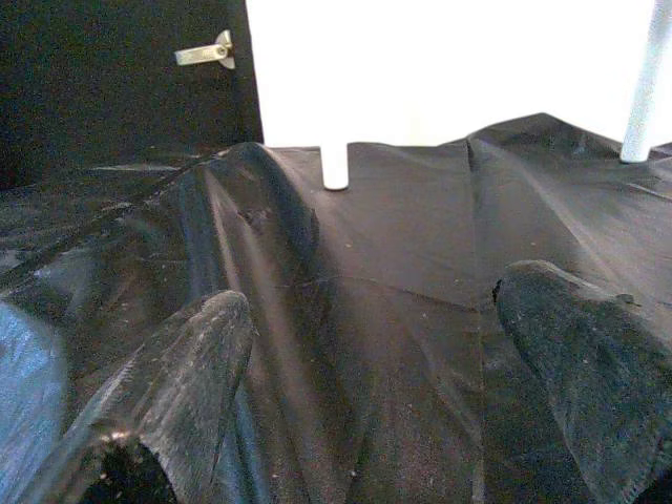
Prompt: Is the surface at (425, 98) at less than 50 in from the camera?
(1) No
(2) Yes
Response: (2) Yes

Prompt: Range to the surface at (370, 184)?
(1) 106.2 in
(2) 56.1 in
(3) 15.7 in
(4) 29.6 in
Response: (3) 15.7 in

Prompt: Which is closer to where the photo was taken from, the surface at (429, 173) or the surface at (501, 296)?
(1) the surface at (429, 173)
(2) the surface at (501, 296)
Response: (2) the surface at (501, 296)

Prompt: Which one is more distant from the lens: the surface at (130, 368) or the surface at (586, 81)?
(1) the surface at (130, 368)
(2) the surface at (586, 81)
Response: (2) the surface at (586, 81)

